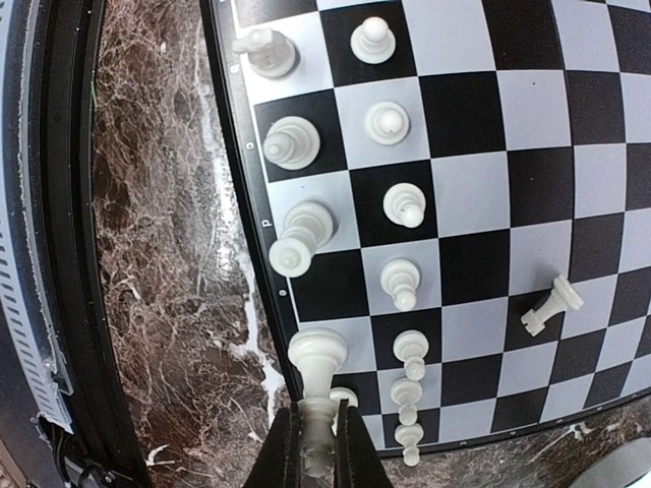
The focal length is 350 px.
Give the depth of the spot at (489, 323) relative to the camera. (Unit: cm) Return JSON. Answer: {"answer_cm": 14.3}
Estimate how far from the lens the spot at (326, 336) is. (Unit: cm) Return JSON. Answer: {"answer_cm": 11.0}
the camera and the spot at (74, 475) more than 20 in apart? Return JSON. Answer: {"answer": false}
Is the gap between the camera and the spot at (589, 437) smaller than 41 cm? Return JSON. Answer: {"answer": true}
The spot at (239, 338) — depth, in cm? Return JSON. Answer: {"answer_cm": 18.2}
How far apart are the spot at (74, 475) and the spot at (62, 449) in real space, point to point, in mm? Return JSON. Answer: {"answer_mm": 42}
